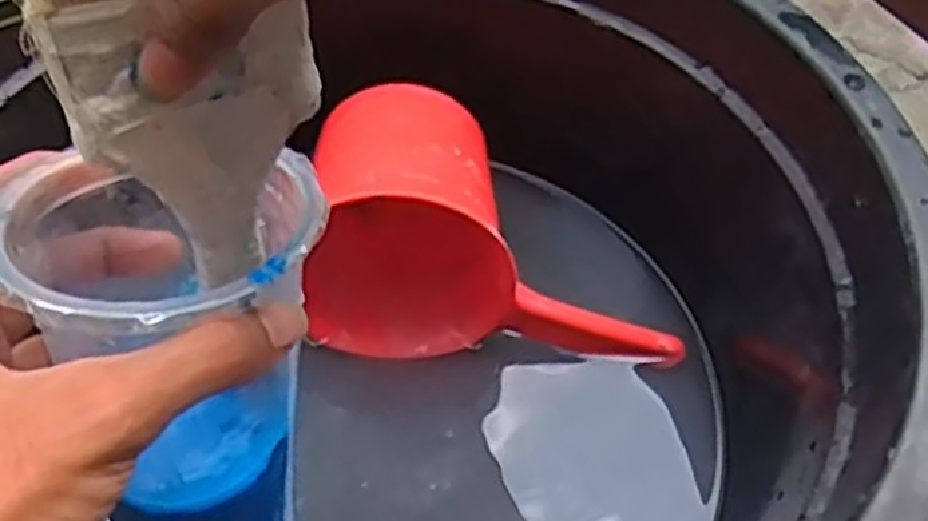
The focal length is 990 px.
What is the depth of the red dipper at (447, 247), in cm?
63.8
